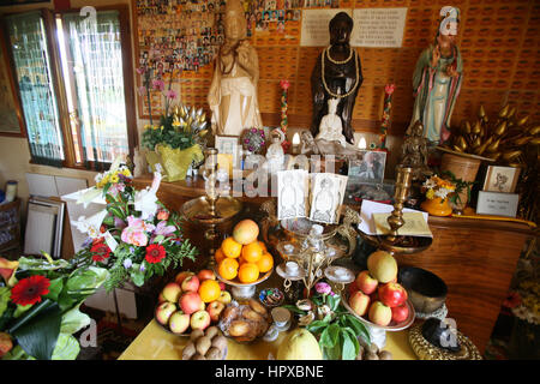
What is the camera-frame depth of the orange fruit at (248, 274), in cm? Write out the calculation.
Edge pixels: (237, 273), (260, 273)
Physical size across the view ≈ 9.4 cm
Size in pixels = 260 − 237 = 23 px
Focal length ≈ 250 px
Depth = focal length × physical size ÷ size in pixels = 250 × 9.4 ÷ 23 = 102.2 cm
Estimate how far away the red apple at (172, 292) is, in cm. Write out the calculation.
Edge pixels: (160, 292), (181, 292)
Physical size across the view ≈ 8.3 cm
Size in pixels = 181 − 160 = 21 px
Depth = focal length × physical size ÷ size in pixels = 250 × 8.3 ÷ 21 = 98.8 cm
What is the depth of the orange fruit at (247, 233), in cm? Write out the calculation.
Edge pixels: (232, 232), (259, 232)
Physical size across the view ≈ 11.9 cm
Size in pixels = 259 − 232 = 27 px
Depth = focal length × physical size ÷ size in pixels = 250 × 11.9 ÷ 27 = 110.2 cm
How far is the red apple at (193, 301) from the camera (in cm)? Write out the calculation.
Edge pixels: (179, 308), (200, 297)
Physical size across the view ≈ 8.8 cm
Size in pixels = √((200 − 179)² + (308 − 297)²) = 24 px
Depth = focal length × physical size ÷ size in pixels = 250 × 8.8 ÷ 24 = 91.7 cm
